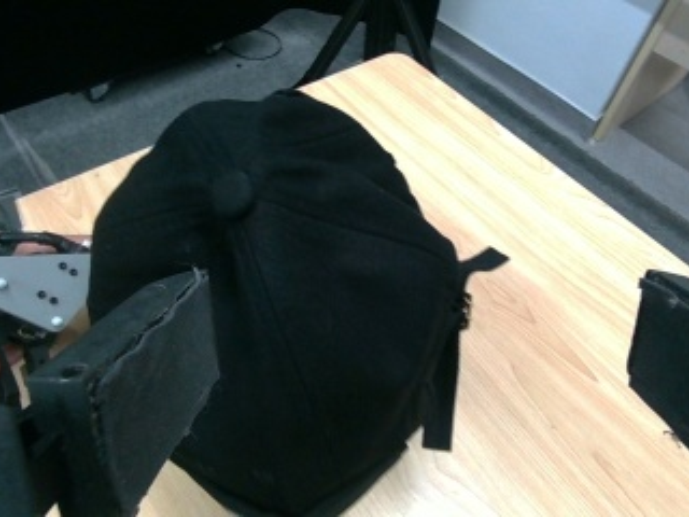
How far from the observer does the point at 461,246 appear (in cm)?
47.2

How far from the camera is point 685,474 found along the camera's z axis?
0.346 m

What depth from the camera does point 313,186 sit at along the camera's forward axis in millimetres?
170

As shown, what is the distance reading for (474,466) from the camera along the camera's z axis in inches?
13.82

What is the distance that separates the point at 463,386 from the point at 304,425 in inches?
9.93

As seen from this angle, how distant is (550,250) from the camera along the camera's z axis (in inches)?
18.58

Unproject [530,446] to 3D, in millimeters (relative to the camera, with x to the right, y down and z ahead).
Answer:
(148, 150, 359)

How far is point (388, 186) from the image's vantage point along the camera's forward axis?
0.738 feet

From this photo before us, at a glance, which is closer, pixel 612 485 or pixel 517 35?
pixel 612 485

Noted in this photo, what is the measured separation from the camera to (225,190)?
15.6 cm

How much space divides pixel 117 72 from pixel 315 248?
1.576 metres

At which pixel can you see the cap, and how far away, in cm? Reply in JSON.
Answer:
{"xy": [283, 291], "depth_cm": 15.9}

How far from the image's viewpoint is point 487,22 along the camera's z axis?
5.203ft

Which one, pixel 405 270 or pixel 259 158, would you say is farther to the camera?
pixel 405 270

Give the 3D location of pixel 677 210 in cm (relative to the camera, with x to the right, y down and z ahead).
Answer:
(99.2, -14.5, 131.3)

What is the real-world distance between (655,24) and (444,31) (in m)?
0.776

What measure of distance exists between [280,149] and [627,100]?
5.212ft

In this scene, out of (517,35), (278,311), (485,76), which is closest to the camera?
(278,311)
